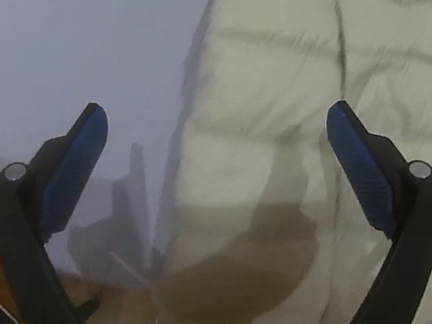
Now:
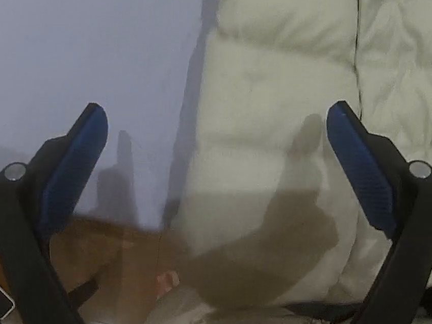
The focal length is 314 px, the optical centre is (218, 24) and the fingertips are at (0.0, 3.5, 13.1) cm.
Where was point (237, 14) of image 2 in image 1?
[213, 108]
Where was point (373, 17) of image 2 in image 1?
[358, 96]
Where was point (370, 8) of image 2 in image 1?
[355, 87]
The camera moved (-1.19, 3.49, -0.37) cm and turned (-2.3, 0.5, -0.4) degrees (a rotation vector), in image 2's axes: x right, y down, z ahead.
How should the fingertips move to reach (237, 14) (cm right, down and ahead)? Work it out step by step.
Match in image 1: (213, 108)
Lens distortion: small
Without the rotation = (213, 108) rotated by (2.3, -0.5, 0.4) degrees = (210, 95)
Parallax in y = 95 - 14 = 81 px
Pixels from centre = 95 - 24 = 71 px
Depth = (focal length × move down - pixels from centre × move ahead) / parallax = (314 × 3.49 - 71 × (-0.37)) / 81 = (1095.86 - (-26.27)) / 81 = 1122.13 / 81 = 13.9 cm
Right of the camera = (x - centre x) × depth / focal length = (237 - 218) × 13.9 / 314 = 0.8 cm
Down from the camera = (y - centre y) × depth / focal length = (14 - 24) × 13.9 / 314 = -0.4 cm
From the fingertips = (right, down, depth) - fingertips = (0.8, -0.4, 13.9) - (0.0, 3.5, 13.1) = (0.8, -3.9, 0.8) cm
Between the fingers? no
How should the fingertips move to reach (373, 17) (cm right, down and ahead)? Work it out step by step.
Match in image 1: (358, 96)
Lens distortion: too large to triangulate
Depth by eye ≈ 15.1 cm
Right of the camera ≈ 8.2 cm
Down from the camera ≈ -0.4 cm
From the fingertips = (right, down, depth) - fingertips = (8.2, -0.4, 15.1) - (0.0, 3.5, 13.1) = (8.2, -3.9, 2.0) cm
Between the fingers? no
